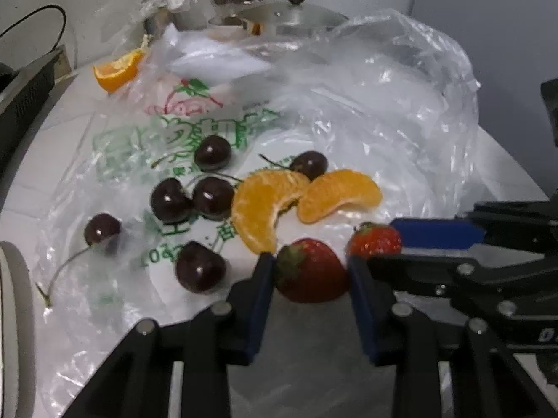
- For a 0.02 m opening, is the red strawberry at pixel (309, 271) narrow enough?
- no
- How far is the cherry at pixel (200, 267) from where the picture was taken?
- It's about 0.118 m away.
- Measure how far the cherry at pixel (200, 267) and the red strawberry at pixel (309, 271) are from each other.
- Roughly 0.057 m in a straight line.
